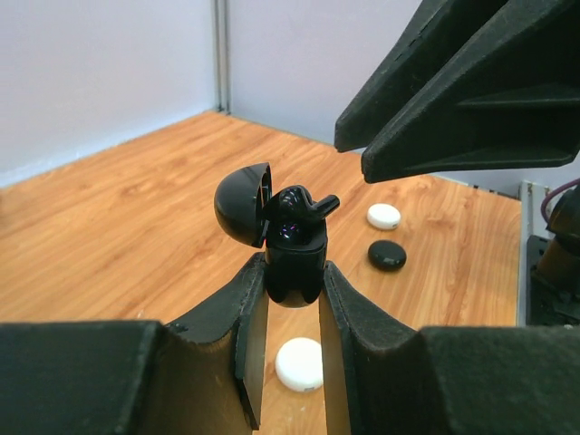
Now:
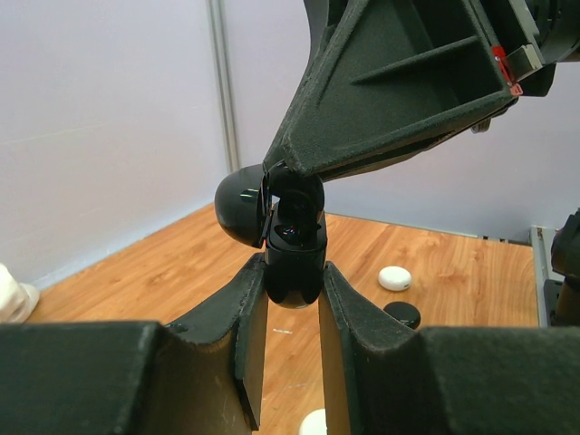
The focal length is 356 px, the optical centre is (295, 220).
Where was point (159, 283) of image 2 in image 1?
[134, 194]
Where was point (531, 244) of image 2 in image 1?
[520, 198]
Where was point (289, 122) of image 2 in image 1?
moved
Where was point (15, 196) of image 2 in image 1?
out of view
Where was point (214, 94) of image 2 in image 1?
out of view
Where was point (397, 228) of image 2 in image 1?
hidden
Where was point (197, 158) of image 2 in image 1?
[182, 61]
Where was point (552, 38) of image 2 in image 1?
moved
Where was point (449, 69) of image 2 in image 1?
moved
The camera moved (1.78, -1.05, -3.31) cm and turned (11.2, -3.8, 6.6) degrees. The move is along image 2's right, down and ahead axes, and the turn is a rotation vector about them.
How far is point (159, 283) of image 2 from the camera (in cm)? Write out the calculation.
Match in image 1: (134, 194)
Lens distortion: small
Corrected for the turn = (134, 194) rotated by (-11.2, 3.8, -6.6) degrees = (162, 281)
Disparity in x = 162 - 159 = 3 px, too small to triangulate
Estimated depth ≈ 58.8 cm
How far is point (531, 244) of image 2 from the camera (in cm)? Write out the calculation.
Match in image 1: (520, 198)
Lens distortion: small
Corrected for the turn = (520, 198) rotated by (-11.2, 3.8, -6.6) degrees = (554, 240)
Disparity in x = 554 - 531 = 23 px
Pixels from centre = 554 - 295 = 259 px
Depth = (focal length × move right - pixels from centre × move ahead) / disparity = (356 × 1.78 - 259 × (-3.31)) / 23 = (633.68 - (-857.29)) / 23 = 1490.97 / 23 = 64.8 cm
